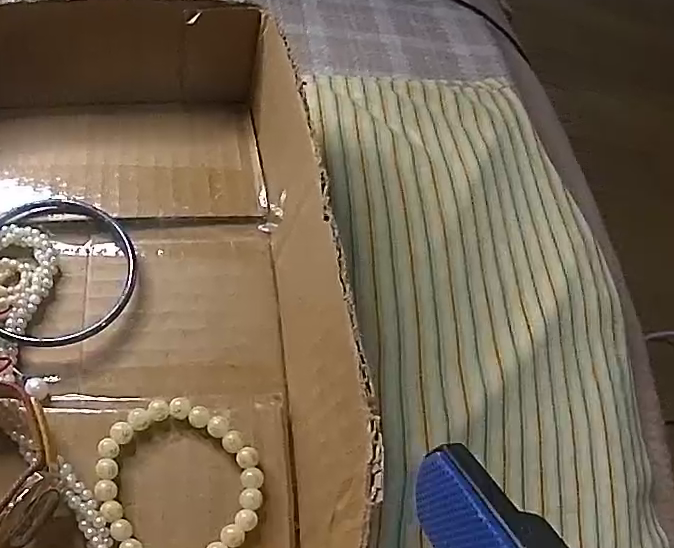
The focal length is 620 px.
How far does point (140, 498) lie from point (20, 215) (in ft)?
0.430

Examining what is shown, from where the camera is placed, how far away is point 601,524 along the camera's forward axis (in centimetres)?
23.4

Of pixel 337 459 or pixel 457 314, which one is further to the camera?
pixel 457 314

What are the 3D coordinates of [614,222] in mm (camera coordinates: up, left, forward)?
(71, -424, 858)

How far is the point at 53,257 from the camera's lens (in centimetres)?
23.0

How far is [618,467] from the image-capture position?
0.813 ft

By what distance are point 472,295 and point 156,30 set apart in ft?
0.620

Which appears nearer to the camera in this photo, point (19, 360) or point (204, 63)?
point (19, 360)

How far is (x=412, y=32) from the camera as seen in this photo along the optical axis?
0.387 m

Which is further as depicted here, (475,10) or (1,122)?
(475,10)

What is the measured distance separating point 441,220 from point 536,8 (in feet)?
3.538

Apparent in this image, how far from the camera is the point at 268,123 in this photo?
272 millimetres

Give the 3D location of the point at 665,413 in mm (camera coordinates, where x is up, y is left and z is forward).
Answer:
(-170, -429, 688)

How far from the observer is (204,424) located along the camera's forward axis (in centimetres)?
20.8

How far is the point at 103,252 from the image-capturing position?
24.2 centimetres

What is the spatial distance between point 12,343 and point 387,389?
0.147 m

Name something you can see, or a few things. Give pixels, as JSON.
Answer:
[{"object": "cardboard box", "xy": [328, 206]}]

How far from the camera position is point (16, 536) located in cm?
15.9
